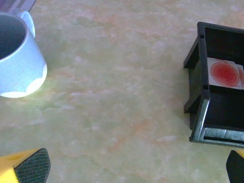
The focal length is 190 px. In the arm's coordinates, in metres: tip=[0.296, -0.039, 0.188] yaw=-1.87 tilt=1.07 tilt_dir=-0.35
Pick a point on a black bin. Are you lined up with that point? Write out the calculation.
Black bin: at (202, 118)
Going straight down, the gripper lands at: (124, 181)
Gap right in the picture ≈ 0.092 m
Gap up in the picture ≈ 0.069 m
Picture right, in the arm's axes = (cos(yaw), sin(yaw)) = (cos(-1.87), sin(-1.87)) = (-0.295, -0.956)
Picture up, in the arm's axes = (-sin(yaw), cos(yaw)) = (0.956, -0.295)
Move = gap right × picture right + gap up × picture up = 0.092 × (-0.295, -0.956) + 0.069 × (0.956, -0.295) = (0.039, -0.108) m
New position = tip + move = (0.296, -0.039) + (0.039, -0.108) = (0.335, -0.147) m
Length of the move = √(0.039² + (-0.108)²) = 0.115 m
Lined up (within 0.02 m)? 0.115 ≥ 0.02, so no
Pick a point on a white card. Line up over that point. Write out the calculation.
White card: at (226, 73)
Going straight down, the gripper lands at: (124, 181)
Gap right in the picture ≈ 0.172 m
Gap up in the picture ≈ 0.175 m
Picture right, in the arm's axes = (cos(yaw), sin(yaw)) = (cos(-1.87), sin(-1.87)) = (-0.295, -0.956)
Picture up, in the arm's axes = (-sin(yaw), cos(yaw)) = (0.956, -0.295)
Move = gap right × picture right + gap up × picture up = 0.172 × (-0.295, -0.956) + 0.175 × (0.956, -0.295) = (0.117, -0.216) m
New position = tip + move = (0.296, -0.039) + (0.117, -0.216) = (0.413, -0.255) m
Length of the move = √(0.117² + (-0.216)²) = 0.246 m
Lined up before moving (within 0.02 m)? 0.246 ≥ 0.02, so no
